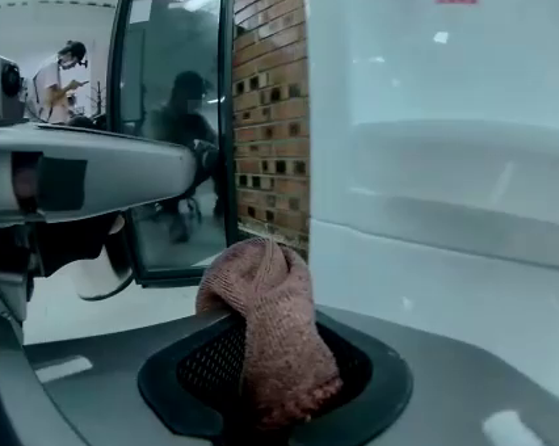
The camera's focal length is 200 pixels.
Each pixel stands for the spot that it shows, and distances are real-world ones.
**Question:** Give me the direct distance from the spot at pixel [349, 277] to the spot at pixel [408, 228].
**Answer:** 0.048 metres

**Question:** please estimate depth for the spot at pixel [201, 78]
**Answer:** 0.456 metres

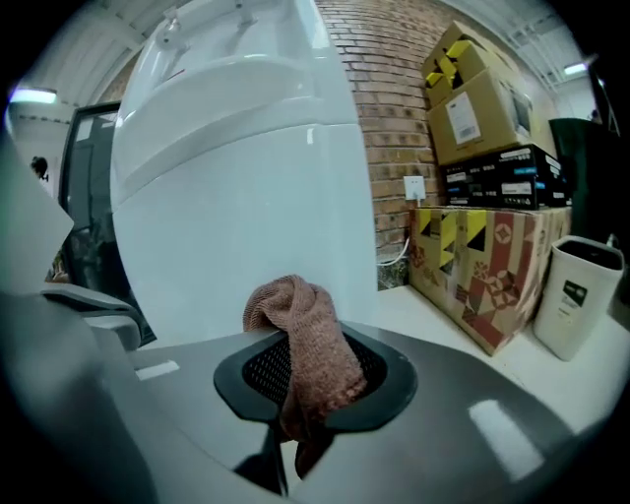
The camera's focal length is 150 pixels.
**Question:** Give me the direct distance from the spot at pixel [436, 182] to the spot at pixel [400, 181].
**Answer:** 0.171 metres

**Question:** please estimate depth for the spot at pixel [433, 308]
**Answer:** 0.381 metres

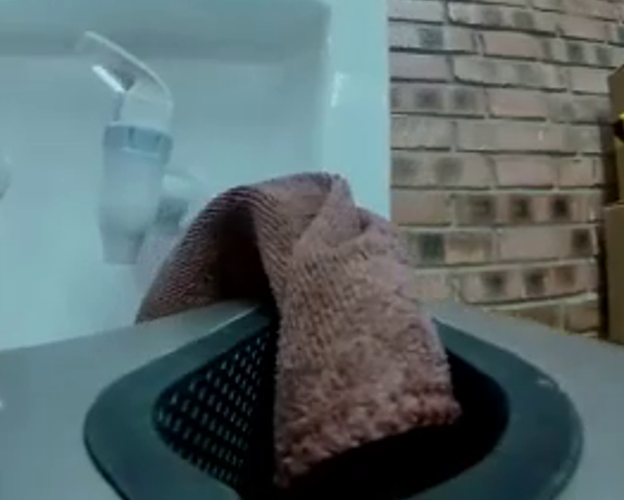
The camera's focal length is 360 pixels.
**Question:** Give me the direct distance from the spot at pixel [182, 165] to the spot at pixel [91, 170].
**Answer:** 0.047 metres

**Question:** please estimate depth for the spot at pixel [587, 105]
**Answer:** 0.521 metres

